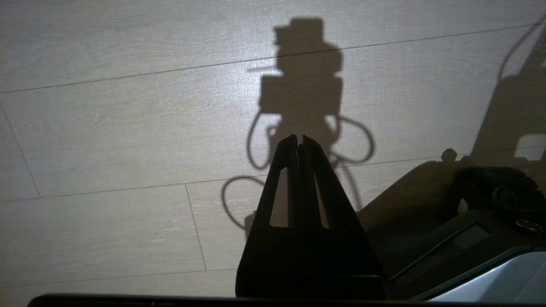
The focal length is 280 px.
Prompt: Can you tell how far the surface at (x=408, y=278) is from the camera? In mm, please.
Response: Around 319 mm

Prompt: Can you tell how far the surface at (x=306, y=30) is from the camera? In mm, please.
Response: Around 424 mm

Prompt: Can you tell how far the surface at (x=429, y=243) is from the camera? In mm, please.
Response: Around 333 mm

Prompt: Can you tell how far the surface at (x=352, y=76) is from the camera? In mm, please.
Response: Around 443 mm

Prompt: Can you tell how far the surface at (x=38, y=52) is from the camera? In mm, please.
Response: Around 445 mm

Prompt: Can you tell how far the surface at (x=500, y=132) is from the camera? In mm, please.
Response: Around 466 mm

